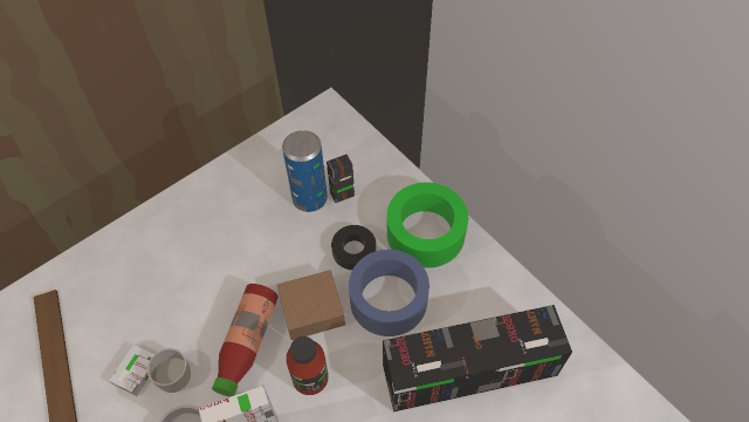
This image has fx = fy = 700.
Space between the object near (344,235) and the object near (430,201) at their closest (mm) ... 19 mm
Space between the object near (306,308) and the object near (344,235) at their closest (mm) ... 26 mm
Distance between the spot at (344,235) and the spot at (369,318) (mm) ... 147 mm
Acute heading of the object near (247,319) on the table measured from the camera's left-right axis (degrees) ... 75°
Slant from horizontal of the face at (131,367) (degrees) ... 0°
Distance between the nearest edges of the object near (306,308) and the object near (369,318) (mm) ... 14 mm
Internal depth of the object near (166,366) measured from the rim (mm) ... 27 mm
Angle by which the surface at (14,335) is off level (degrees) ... 0°
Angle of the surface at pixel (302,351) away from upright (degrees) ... 90°
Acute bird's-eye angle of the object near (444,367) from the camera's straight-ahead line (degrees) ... 79°
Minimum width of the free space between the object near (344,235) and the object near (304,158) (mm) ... 55 mm
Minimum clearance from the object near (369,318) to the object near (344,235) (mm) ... 7 mm
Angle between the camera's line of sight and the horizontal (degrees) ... 58°
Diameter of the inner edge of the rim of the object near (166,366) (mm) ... 45 mm
